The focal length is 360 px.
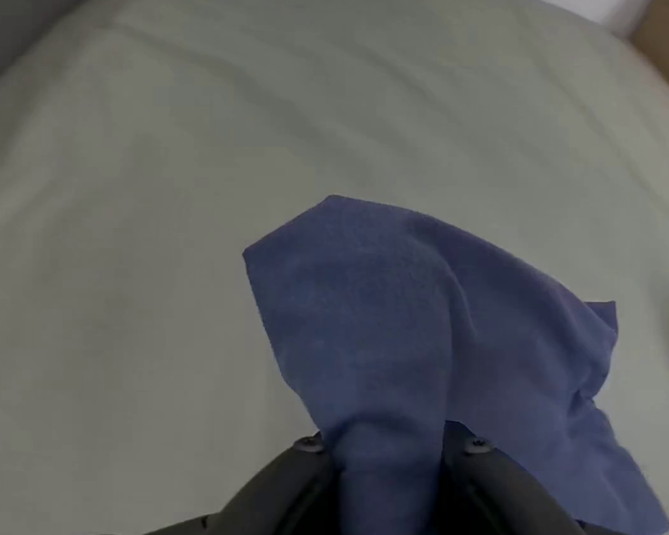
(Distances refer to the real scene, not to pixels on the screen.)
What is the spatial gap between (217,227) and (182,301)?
5.6 centimetres

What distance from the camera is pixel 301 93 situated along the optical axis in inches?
12.43

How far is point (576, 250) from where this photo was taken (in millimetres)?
249

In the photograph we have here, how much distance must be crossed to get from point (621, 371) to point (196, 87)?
449 mm

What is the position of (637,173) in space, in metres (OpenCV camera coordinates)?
(0.361, -0.119, 0.317)

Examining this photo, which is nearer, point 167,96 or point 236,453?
point 236,453

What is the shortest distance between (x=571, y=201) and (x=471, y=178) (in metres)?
0.10

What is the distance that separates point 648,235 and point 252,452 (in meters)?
0.40

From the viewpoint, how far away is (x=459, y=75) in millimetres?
361

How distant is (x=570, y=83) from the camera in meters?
0.41

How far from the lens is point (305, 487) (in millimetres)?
76

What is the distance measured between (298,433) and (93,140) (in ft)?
1.00

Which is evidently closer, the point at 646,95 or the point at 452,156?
the point at 452,156

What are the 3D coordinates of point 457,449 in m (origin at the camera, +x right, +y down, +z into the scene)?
(0.032, 0.050, 0.085)

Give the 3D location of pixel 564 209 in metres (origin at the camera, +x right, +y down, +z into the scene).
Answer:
(0.201, -0.053, 0.270)

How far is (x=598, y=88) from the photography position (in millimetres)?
417

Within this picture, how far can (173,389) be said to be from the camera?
0.614 feet

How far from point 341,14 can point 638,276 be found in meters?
0.49

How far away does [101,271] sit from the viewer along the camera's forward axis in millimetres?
219

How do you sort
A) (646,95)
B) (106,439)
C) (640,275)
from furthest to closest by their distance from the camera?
(646,95)
(640,275)
(106,439)

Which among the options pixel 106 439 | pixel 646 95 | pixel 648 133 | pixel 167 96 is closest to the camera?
pixel 106 439

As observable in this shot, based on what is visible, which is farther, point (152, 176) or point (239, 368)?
point (152, 176)

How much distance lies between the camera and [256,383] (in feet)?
0.63
